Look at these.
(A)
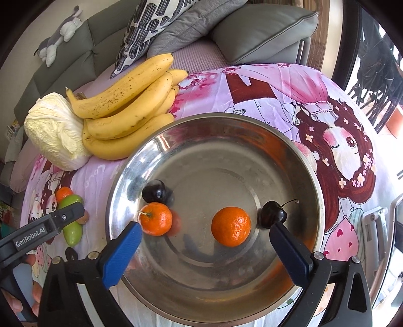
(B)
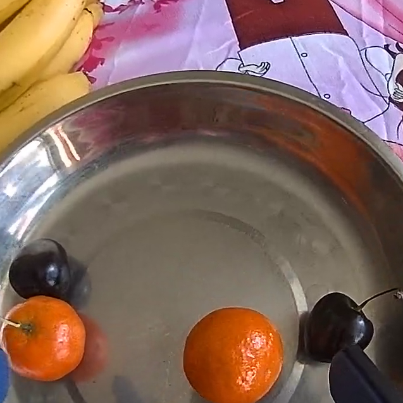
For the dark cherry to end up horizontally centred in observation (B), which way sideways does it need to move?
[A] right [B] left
B
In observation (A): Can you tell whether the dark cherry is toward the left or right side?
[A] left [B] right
B
